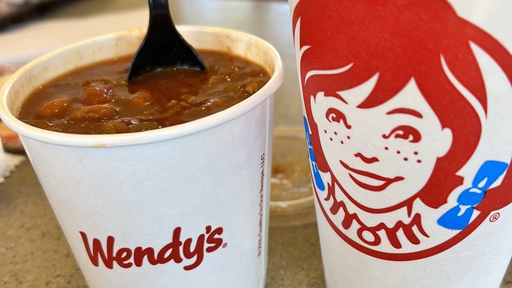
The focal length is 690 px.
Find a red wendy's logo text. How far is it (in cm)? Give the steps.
Location: (155, 253)
Edge pixels: (88, 254), (222, 245)
Apparent size = sqrt((222 - 88)**2 + (254 - 245)**2) = 134 px
Actual size ~ 4.8 cm
Depth = focal length * actual size / apparent size = 690 * 4.8 / 134 = 24.7 cm
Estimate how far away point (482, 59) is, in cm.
20.5
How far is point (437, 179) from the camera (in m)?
0.22
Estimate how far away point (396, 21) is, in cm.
20.6
